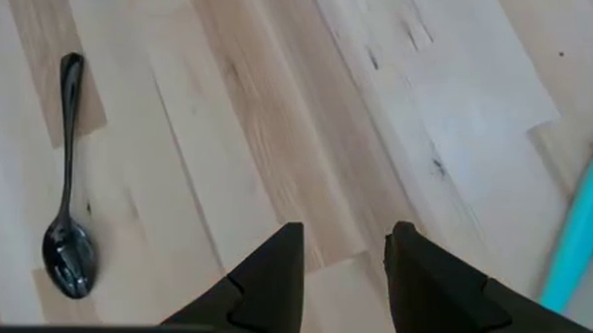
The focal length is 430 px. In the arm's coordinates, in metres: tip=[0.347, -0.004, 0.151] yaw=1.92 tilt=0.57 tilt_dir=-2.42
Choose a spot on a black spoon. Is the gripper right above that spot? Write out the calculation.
Black spoon: pixel (67, 245)
Where the gripper would land: (379, 243)
Offset right in the image ≈ -0.204 m
Offset up in the image ≈ -0.002 m
Image right, in the arm's axes = (cos(yaw), sin(yaw)) = (cos(1.92), sin(1.92)) = (-0.342, 0.940)
Image up, in the arm's axes = (-sin(yaw), cos(yaw)) = (-0.940, -0.342)
Move = offset right × image right + offset up × image up = -0.204 × (-0.342, 0.940) + (-0.002) × (-0.940, -0.342) = (0.072, -0.191) m
Goal = tip + move = (0.347, -0.004) + (0.072, -0.191) = (0.419, -0.195) m
Length of the move = √(0.072² + (-0.191)²) = 0.204 m
Lined up (within 0.02 m)? 0.204 ≥ 0.02, so no
